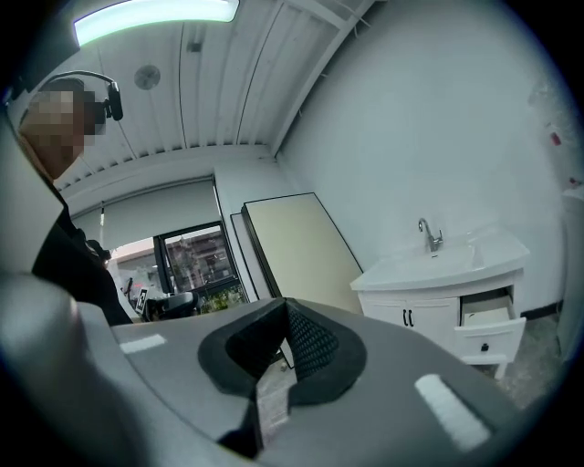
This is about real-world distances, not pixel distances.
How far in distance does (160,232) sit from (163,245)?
191 mm

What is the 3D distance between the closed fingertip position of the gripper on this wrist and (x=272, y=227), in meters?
1.253

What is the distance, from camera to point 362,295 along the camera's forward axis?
35.15 inches

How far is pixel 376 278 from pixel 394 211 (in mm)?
618

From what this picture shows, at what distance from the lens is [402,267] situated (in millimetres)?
790

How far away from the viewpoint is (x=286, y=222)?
143.1cm

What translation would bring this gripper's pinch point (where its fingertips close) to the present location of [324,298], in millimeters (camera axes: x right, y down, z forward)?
(335, 548, 1044)

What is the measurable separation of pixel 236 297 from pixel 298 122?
2636 millimetres

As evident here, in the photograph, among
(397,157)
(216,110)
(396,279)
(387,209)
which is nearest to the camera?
(396,279)

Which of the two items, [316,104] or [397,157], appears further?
[316,104]

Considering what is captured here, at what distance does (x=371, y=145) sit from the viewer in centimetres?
101.8

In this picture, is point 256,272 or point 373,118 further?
point 256,272

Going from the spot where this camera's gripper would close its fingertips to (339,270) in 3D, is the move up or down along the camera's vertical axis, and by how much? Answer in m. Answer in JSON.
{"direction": "down", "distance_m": 0.344}

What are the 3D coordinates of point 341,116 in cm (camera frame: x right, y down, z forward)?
(56.7, -121.8, 115.1)

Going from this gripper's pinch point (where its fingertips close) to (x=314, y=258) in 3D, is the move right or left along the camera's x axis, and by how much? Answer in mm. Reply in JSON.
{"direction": "right", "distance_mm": 265}

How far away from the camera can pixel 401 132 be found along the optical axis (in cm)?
76.6

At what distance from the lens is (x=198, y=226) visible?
5.648 feet

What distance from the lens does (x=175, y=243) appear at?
156.9 cm

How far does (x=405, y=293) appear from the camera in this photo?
0.616 meters

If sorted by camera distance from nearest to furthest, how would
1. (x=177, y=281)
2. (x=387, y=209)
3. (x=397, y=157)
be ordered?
(x=397, y=157), (x=387, y=209), (x=177, y=281)

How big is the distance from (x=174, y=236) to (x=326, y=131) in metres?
2.337

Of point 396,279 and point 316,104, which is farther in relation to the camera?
point 316,104

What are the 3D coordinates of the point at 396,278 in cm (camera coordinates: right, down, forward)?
(65.5, 28.3, 68.6)

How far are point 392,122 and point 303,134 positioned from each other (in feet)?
3.889

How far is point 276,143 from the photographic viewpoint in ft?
6.588

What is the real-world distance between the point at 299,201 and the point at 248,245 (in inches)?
31.54

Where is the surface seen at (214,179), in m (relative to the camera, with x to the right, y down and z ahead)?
(-1.135, -0.822, 1.937)
